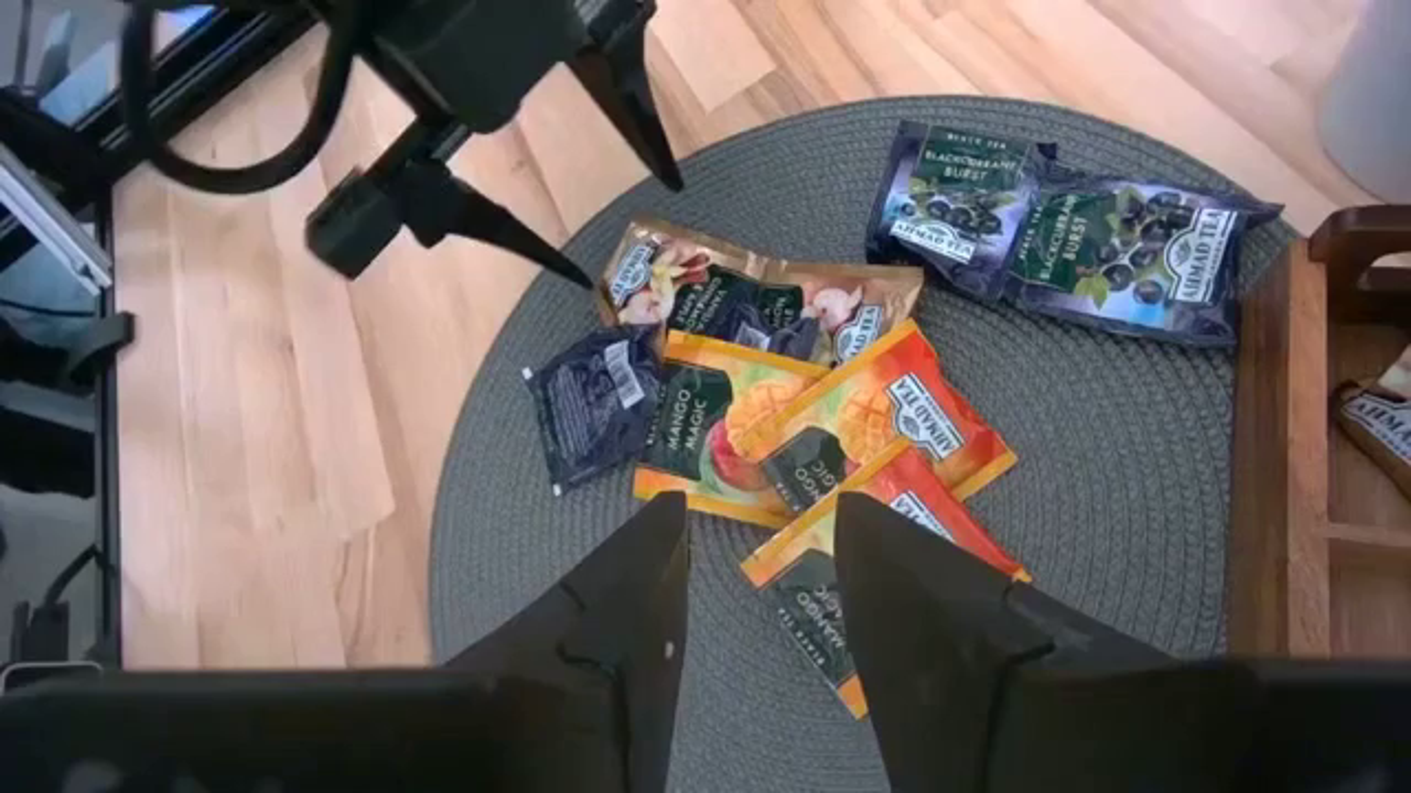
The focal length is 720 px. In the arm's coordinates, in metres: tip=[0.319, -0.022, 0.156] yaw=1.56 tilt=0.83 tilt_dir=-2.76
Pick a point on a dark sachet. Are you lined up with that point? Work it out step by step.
Dark sachet: at (596, 386)
Going straight down, the gripper lands at: (910, 618)
Error right in the image ≈ -0.125 m
Error up in the image ≈ 0.103 m
Image right, in the arm's axes = (cos(yaw), sin(yaw)) = (cos(1.56), sin(1.56)) = (0.011, 1.000)
Image up, in the arm's axes = (-sin(yaw), cos(yaw)) = (-1.000, 0.011)
Move = error right × image right + error up × image up = -0.125 × (0.011, 1.000) + 0.103 × (-1.000, 0.011) = (-0.104, -0.124) m
Target = tip + move = (0.319, -0.022) + (-0.104, -0.124) = (0.215, -0.146) m
Length of the move = √((-0.104)² + (-0.124)²) = 0.162 m
Lined up (within 0.02 m)? 0.162 ≥ 0.02, so no
